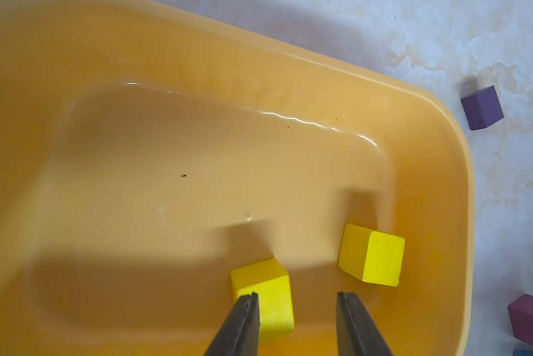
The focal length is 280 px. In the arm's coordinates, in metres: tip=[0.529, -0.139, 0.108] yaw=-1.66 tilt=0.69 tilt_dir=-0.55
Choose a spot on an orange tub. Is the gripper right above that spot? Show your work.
Orange tub: at (131, 147)
Spot straight below the gripper: (248, 258)
Error right in the picture ~ -0.070 m
Error up in the picture ~ 0.063 m
Picture right, in the arm's axes = (cos(yaw), sin(yaw)) = (cos(-1.66), sin(-1.66)) = (-0.089, -0.996)
Picture up, in the arm's axes = (-sin(yaw), cos(yaw)) = (0.996, -0.089)
Move = error right * picture right + error up * picture up = -0.070 * (-0.089, -0.996) + 0.063 * (0.996, -0.089) = (0.069, 0.064) m
New position = tip + move = (0.529, -0.139) + (0.069, 0.064) = (0.598, -0.075) m
Distance to move = sqrt(0.069**2 + 0.064**2) = 0.094 m
Lined up (within 0.02 m)? 0.094 >= 0.02, so no
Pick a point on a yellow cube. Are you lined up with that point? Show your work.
Yellow cube: at (372, 250)
Spot straight below the gripper: (248, 258)
Error right in the picture ~ 0.073 m
Error up in the picture ~ 0.004 m
Picture right, in the arm's axes = (cos(yaw), sin(yaw)) = (cos(-1.66), sin(-1.66)) = (-0.089, -0.996)
Picture up, in the arm's axes = (-sin(yaw), cos(yaw)) = (0.996, -0.089)
Move = error right * picture right + error up * picture up = 0.073 * (-0.089, -0.996) + 0.004 * (0.996, -0.089) = (-0.003, -0.073) m
New position = tip + move = (0.529, -0.139) + (-0.003, -0.073) = (0.526, -0.212) m
Distance to move = sqrt((-0.003)**2 + (-0.073)**2) = 0.073 m
Lined up (within 0.02 m)? 0.073 >= 0.02, so no
